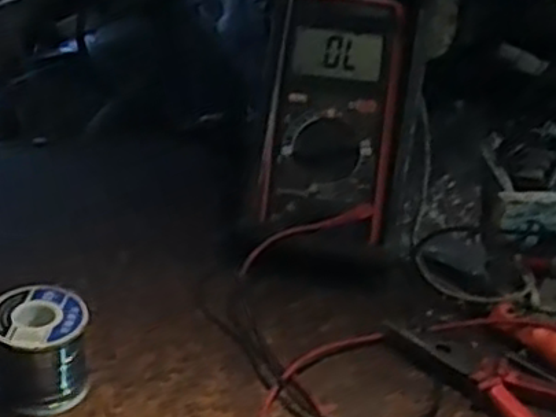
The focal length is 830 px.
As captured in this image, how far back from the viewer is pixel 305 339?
0.52m

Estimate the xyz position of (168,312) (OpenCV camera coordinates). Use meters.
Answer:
(-0.071, 0.067, 0.528)

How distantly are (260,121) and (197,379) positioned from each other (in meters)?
0.20

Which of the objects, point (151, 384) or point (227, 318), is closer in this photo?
point (151, 384)

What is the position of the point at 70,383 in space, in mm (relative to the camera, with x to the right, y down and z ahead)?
(-115, 97, 450)

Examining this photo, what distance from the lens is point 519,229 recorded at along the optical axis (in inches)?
25.02

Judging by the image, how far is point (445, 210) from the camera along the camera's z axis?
2.089 feet

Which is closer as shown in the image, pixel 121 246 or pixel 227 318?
pixel 227 318

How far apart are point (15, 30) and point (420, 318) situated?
6.006ft

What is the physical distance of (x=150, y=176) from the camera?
0.70 meters

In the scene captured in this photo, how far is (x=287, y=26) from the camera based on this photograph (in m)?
0.59

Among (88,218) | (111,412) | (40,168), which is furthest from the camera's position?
(40,168)

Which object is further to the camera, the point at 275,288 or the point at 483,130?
the point at 483,130

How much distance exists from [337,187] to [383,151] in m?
0.04

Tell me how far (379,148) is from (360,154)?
1.5cm

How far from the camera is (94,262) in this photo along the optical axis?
56.5cm

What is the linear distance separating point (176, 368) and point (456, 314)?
0.19m

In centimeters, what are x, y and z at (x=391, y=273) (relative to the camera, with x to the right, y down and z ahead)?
(8.0, 4.6, 58.8)

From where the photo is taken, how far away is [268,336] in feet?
1.67

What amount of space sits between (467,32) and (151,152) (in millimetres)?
291

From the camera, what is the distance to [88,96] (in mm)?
1939

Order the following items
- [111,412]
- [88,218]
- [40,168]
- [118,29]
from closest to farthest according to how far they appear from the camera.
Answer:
[111,412], [88,218], [40,168], [118,29]

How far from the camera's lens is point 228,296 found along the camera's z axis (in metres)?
0.55
